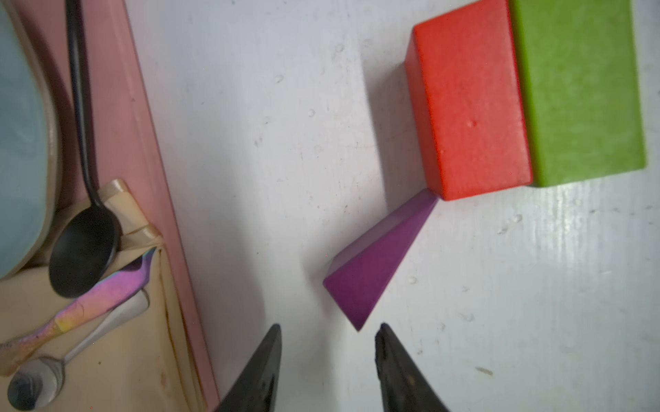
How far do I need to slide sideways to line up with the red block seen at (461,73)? Maybe 4.5 centimeters right.
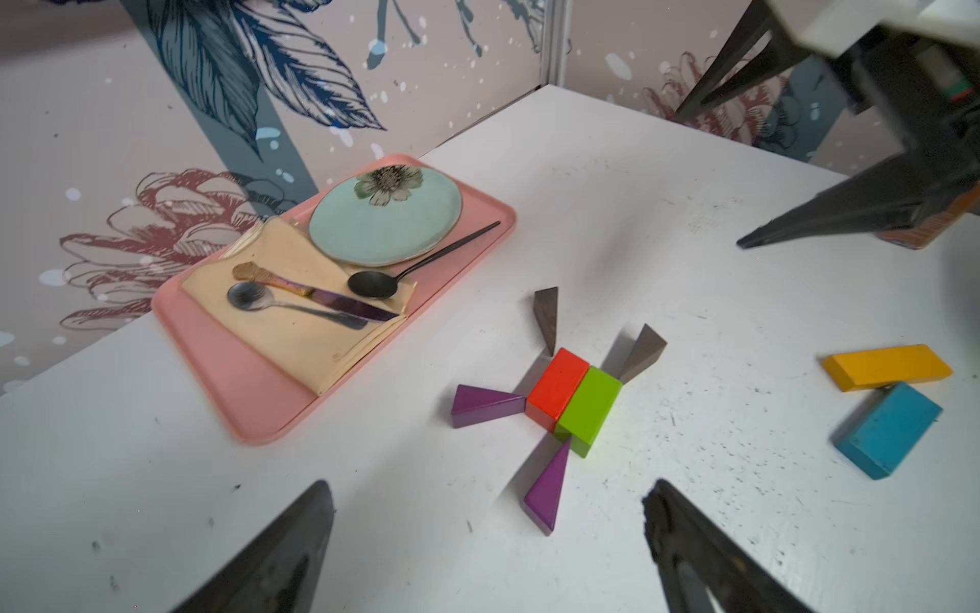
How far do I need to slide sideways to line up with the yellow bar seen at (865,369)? Maybe 33.7 centimeters right.
